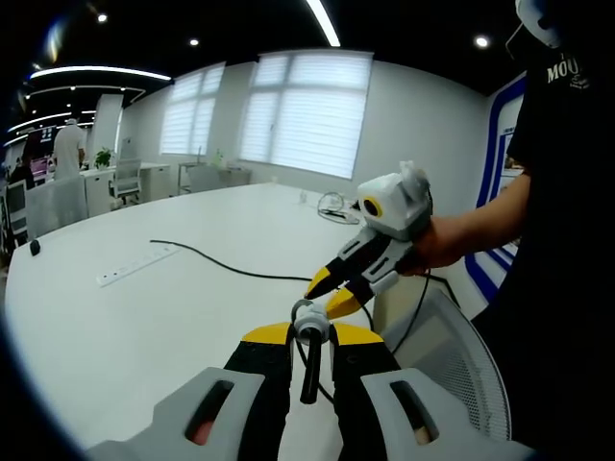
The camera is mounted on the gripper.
1. Pick the farther one: the point at (331,135) or the point at (455,178). Use a full sentence.
Ranking the point at (331,135) and the point at (455,178) by depth, the farther comes out as the point at (331,135).
2. Depth order question: does the point at (340,295) come after the point at (202,97) going away from the camera? Answer yes or no.
no
3. Report the depth value at the point at (155,258). Use a full sentence.
Relative to the camera, the point at (155,258) sits at a depth of 0.46 m.
4. Camera-to-point at (231,251) range? Use a full sentence.
The estimated depth of the point at (231,251) from the camera is 0.61 m.
5. Find the depth of the point at (228,84). Use a full sentence.
The image puts the point at (228,84) at a depth of 2.54 m.
6. Tell me how far it is between the point at (228,84) and the point at (455,178). Use a full sentence.
The point at (228,84) and the point at (455,178) sit about 3.62 m from each other.
